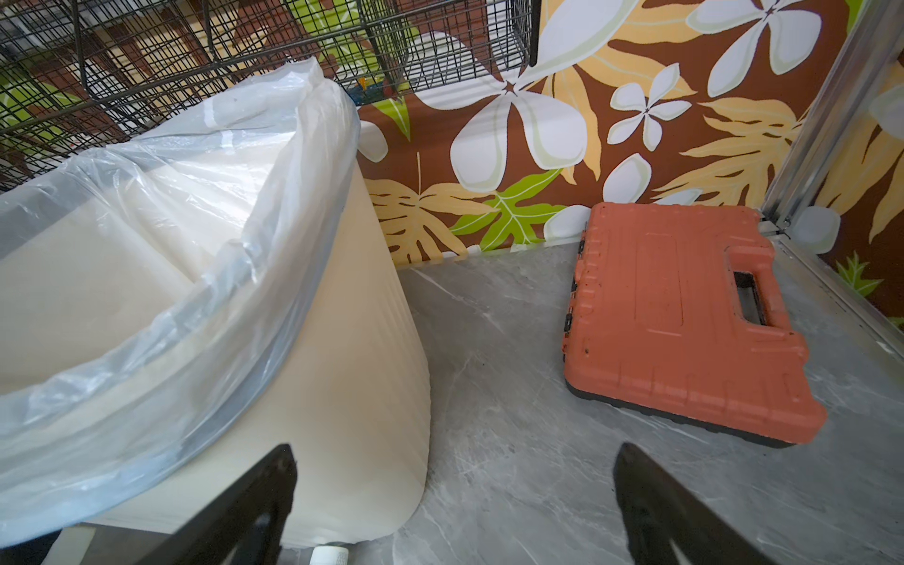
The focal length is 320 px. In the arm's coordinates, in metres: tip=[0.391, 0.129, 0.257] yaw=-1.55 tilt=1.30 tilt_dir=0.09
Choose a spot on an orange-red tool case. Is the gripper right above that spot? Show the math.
Orange-red tool case: at (682, 342)
Going straight down, the gripper lands: below the image
Gap right in the image ~ 0.179 m
Gap up in the image ~ 0.150 m
Image right, in the arm's axes = (cos(yaw), sin(yaw)) = (cos(-1.55), sin(-1.55)) = (0.021, -1.000)
Image up, in the arm's axes = (-sin(yaw), cos(yaw)) = (1.000, 0.021)
Move = gap right * image right + gap up * image up = 0.179 * (0.021, -1.000) + 0.150 * (1.000, 0.021) = (0.154, -0.176) m
Goal = tip + move = (0.391, 0.129) + (0.154, -0.176) = (0.545, -0.047) m
Distance to move = sqrt(0.154**2 + (-0.176)**2) = 0.234 m
Lined up (within 0.02 m)? 0.234 >= 0.02, so no
